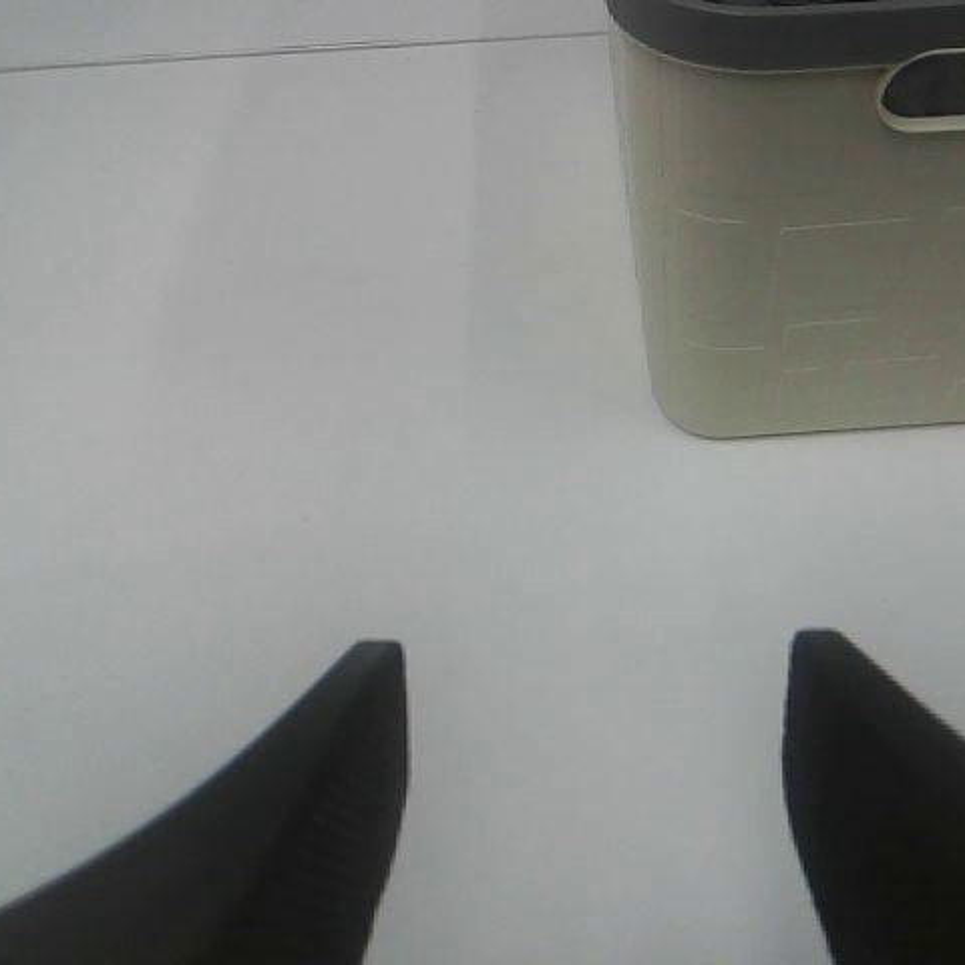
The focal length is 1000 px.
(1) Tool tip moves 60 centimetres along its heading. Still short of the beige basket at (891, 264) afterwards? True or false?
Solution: false
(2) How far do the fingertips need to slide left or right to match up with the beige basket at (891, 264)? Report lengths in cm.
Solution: 11.8 centimetres right
